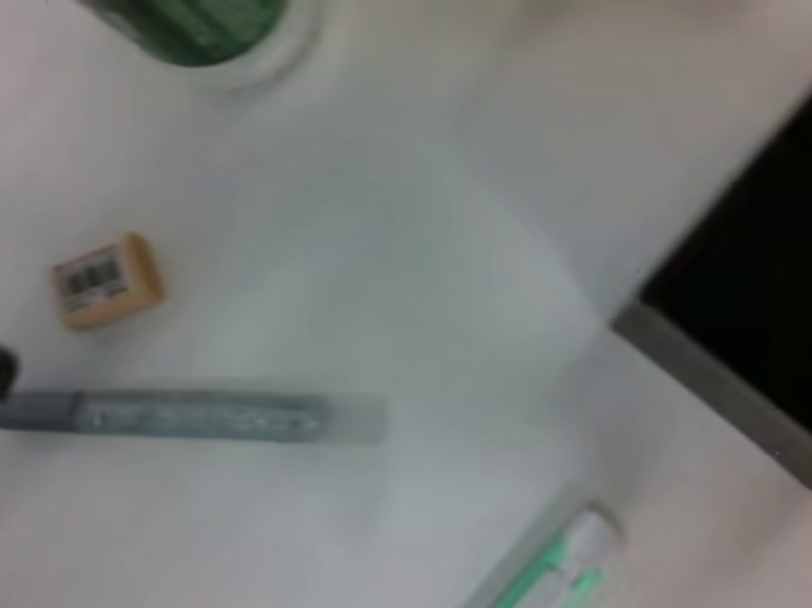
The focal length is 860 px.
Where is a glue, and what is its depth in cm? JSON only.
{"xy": [182, 416], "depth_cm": 26.8}
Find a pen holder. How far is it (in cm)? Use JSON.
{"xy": [751, 355], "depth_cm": 14.7}
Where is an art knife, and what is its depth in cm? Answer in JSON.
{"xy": [538, 604], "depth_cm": 24.6}
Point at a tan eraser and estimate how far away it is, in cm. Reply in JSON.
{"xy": [108, 280], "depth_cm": 27.5}
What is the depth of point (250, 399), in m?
0.270
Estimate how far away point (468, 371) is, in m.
0.262
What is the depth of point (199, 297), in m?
0.281
